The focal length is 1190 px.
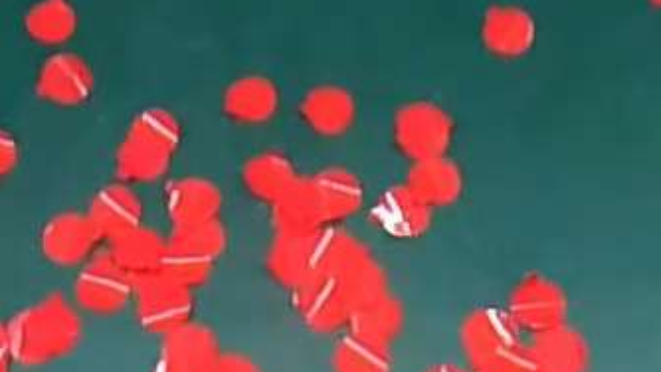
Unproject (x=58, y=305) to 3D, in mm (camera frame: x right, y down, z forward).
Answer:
(-83, 36, 360)

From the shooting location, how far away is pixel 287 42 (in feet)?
1.316

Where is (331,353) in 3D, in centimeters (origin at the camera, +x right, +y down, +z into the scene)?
(0.0, 4.9, 35.3)

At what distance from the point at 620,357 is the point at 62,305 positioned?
0.548 ft

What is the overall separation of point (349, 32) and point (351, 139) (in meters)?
0.041

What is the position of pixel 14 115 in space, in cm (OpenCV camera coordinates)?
(-10.4, -2.3, 39.0)

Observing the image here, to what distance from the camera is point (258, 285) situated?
362 mm

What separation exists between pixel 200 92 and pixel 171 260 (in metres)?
0.060

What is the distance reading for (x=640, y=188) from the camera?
14.82 inches

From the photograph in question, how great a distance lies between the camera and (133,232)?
37.0cm

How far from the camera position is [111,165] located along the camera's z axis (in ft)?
1.248

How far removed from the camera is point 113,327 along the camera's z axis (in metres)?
0.358

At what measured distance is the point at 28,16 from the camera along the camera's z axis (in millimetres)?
406

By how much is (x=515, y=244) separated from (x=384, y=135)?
2.15 inches

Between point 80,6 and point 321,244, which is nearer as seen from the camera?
point 321,244

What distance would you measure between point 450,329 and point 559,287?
0.117 feet

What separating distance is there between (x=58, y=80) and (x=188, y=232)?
0.234 feet

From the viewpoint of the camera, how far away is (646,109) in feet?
1.273

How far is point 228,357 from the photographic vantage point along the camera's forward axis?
1.157ft

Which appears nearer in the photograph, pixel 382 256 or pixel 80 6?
pixel 382 256
